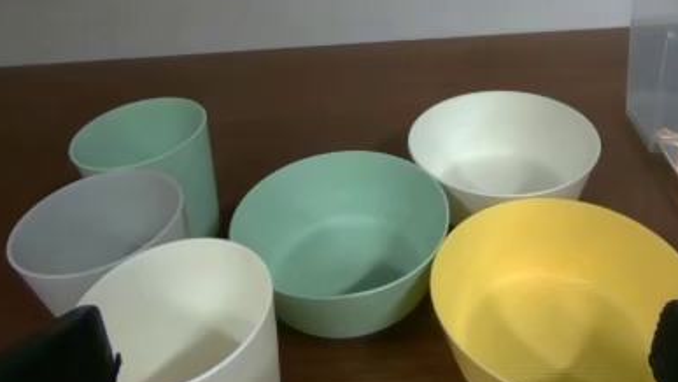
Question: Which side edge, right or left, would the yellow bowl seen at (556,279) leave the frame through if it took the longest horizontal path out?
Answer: left

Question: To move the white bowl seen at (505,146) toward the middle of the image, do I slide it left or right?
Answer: left

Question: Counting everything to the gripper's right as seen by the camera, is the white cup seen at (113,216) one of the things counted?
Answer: no

